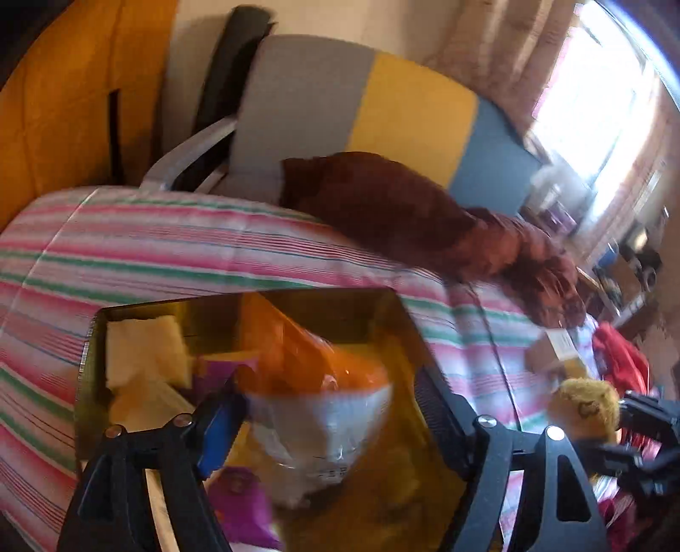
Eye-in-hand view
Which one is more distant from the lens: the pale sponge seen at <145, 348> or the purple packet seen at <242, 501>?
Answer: The pale sponge
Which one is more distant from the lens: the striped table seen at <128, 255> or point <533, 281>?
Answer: Point <533, 281>
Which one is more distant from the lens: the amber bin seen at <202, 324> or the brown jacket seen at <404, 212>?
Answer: The brown jacket
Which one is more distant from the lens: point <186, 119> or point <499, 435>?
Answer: Point <186, 119>
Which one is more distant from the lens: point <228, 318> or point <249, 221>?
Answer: Point <249, 221>
